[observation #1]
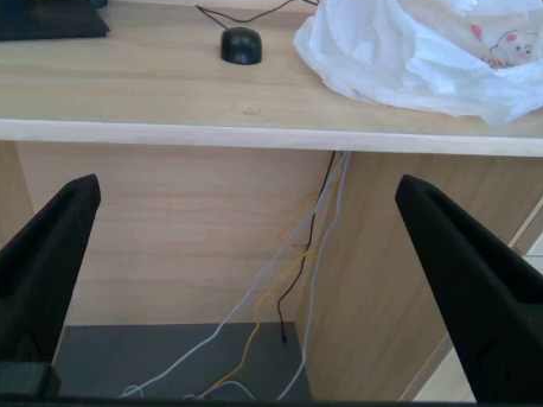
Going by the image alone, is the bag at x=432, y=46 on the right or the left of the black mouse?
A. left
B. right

B. right

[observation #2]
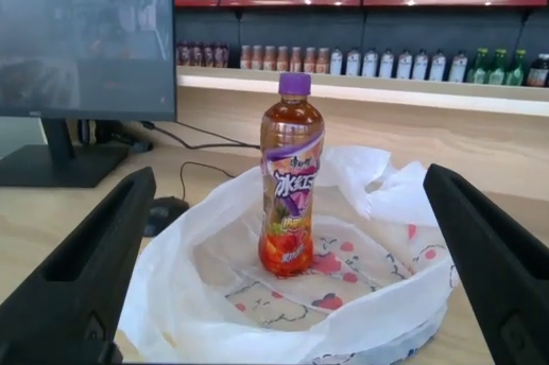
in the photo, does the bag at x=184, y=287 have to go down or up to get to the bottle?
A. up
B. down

A. up

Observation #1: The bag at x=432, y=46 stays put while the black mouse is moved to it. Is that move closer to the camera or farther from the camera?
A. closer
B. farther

A. closer

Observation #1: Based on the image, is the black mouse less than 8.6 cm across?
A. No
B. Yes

B. Yes

